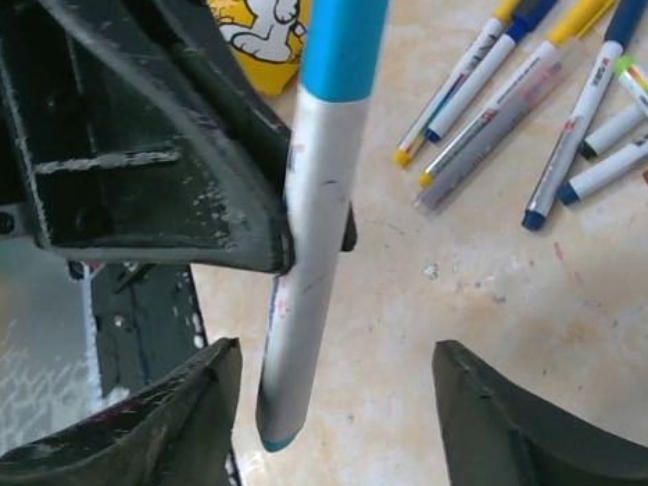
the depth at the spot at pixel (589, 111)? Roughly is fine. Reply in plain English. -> It's roughly 26 cm from the lens.
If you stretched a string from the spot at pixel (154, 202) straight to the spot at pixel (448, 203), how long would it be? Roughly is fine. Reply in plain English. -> roughly 20 cm
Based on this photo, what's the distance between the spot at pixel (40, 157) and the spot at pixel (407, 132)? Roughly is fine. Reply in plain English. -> That's roughly 22 cm.
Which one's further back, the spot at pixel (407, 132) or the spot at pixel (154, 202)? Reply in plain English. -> The spot at pixel (407, 132) is the more distant one.
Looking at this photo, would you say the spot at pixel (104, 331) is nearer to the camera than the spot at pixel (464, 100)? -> No.
